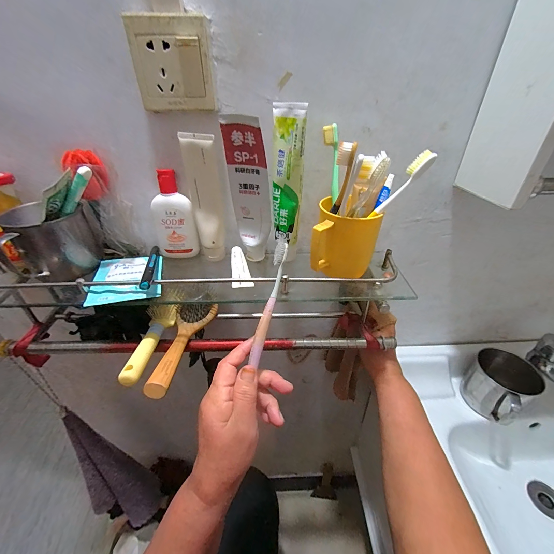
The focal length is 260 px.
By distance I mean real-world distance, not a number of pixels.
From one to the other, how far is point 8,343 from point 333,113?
0.562 meters

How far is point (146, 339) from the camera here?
36.2 cm

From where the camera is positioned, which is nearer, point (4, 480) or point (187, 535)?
point (187, 535)

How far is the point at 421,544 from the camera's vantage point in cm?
27.8

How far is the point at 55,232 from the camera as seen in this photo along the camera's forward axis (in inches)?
13.03

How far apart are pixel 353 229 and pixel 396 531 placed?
13.83 inches

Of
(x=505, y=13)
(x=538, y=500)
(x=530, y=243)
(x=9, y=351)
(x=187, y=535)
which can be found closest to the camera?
(x=187, y=535)

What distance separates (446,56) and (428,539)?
0.545 m

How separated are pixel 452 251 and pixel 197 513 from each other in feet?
1.678

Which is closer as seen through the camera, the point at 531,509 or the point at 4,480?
the point at 531,509

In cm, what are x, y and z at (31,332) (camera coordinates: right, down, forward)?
(-36.9, 8.3, 39.4)

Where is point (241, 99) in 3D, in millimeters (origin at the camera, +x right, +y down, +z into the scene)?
(-45, -226, 333)

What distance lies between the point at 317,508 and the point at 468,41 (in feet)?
4.151

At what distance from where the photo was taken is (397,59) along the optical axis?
31.7cm

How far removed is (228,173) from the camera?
1.136 feet

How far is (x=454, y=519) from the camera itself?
0.278 meters

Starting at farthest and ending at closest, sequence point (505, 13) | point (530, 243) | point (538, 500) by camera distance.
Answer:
point (538, 500)
point (530, 243)
point (505, 13)

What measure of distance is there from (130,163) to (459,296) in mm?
613

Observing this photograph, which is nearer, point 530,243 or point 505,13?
point 505,13

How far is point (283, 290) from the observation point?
1.123 ft

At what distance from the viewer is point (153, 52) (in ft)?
0.945

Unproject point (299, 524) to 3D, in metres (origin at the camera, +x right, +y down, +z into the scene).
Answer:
(0.078, 0.865, 0.918)

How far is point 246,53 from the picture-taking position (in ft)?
1.017
